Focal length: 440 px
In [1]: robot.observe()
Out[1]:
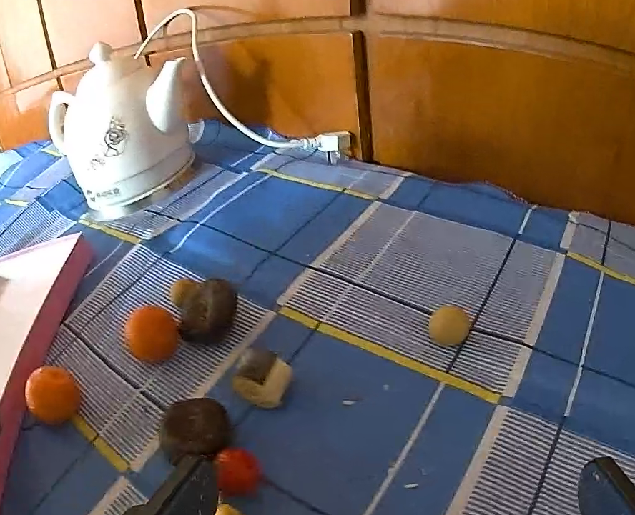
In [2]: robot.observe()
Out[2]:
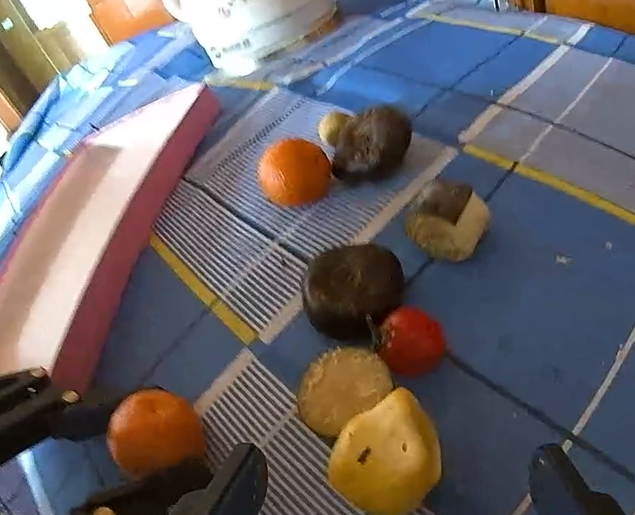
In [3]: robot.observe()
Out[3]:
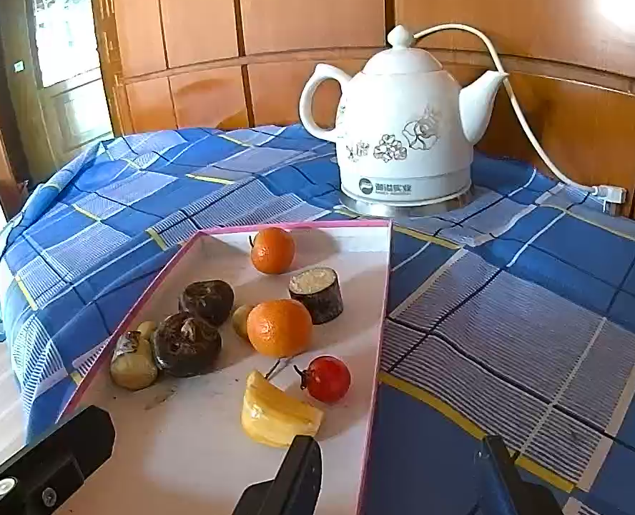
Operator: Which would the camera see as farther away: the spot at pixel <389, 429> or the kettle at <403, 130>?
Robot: The kettle at <403, 130>.
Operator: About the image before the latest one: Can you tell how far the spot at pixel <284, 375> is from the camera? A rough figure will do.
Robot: 184 mm.
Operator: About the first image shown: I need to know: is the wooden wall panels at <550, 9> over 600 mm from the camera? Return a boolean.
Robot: False
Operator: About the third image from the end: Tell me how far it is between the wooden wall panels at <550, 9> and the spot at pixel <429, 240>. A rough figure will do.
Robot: 231 mm.
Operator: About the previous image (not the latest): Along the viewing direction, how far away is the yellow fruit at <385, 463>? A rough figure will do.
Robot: 104 mm.
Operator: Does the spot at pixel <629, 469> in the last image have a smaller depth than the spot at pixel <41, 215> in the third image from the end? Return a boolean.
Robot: True
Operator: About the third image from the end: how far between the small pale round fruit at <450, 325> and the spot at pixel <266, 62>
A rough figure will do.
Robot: 398 mm.
